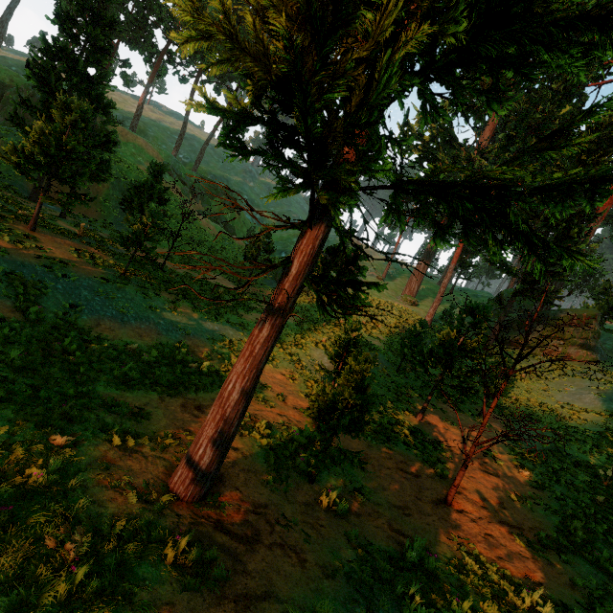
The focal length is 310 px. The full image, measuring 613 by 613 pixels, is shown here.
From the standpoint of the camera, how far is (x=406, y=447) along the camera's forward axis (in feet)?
37.7

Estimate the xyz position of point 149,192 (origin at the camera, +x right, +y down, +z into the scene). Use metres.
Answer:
(-9.80, -7.11, 19.19)

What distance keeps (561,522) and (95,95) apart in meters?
31.3

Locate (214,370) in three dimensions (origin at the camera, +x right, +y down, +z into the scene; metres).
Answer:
(-3.60, 2.48, 11.94)

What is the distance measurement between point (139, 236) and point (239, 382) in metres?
12.0

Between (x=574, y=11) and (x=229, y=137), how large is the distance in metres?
4.72

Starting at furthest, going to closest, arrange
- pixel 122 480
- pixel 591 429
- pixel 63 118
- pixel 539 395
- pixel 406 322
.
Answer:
pixel 406 322 > pixel 539 395 > pixel 591 429 > pixel 63 118 > pixel 122 480

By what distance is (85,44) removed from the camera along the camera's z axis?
67.4 ft

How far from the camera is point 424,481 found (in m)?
9.83

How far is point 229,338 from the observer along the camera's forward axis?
15680 mm

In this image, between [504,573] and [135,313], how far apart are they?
1426 centimetres

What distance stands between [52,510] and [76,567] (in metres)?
1.16

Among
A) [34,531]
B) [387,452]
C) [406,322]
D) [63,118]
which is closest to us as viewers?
[34,531]

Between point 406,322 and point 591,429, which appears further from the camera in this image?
point 406,322

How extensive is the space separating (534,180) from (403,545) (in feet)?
24.6

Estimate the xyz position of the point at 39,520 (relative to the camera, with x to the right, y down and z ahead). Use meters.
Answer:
(-3.41, 2.74, 3.92)

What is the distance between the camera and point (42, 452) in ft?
16.9

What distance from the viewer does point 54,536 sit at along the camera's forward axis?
383 cm

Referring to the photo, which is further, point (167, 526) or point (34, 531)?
point (167, 526)

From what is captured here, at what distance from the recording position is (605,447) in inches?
608

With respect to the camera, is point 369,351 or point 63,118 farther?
point 369,351

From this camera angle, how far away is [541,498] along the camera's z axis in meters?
11.0

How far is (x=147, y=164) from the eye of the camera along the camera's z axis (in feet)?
131
